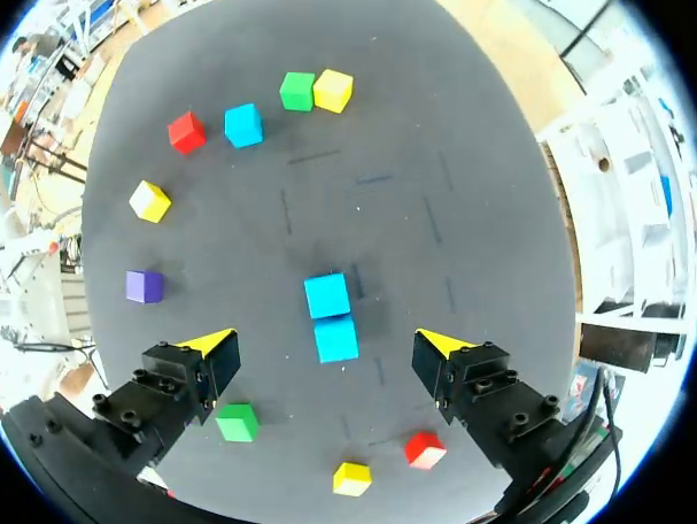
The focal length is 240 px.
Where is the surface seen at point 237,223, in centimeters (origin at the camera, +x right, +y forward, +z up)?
(-10.4, 20.8, 3.5)

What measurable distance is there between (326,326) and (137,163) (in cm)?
30.4

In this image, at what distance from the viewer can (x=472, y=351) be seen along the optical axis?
0.079m

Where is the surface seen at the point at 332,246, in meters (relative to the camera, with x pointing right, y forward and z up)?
(-0.014, 0.213, 0.014)

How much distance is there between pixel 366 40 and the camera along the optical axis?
0.223 meters

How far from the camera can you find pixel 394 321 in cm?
21.4

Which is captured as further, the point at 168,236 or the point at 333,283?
the point at 168,236

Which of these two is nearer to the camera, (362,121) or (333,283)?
(333,283)

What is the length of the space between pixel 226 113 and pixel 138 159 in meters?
0.153

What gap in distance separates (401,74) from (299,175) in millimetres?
184

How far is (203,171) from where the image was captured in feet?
0.679

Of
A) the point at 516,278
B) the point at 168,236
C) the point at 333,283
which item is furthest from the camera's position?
the point at 516,278

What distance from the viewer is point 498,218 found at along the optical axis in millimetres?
224

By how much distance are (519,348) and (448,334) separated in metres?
0.111

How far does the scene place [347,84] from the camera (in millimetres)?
189

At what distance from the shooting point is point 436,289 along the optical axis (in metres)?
0.217

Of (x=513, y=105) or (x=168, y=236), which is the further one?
(x=513, y=105)

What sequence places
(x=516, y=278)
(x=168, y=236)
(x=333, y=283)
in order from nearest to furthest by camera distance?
(x=333, y=283), (x=168, y=236), (x=516, y=278)

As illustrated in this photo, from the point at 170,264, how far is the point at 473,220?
0.315m

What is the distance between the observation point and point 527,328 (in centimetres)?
22.3

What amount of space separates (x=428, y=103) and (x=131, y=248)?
15.16 inches

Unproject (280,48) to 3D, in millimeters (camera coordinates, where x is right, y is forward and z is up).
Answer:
(-84, 216, 278)

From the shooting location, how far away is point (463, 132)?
22.5cm
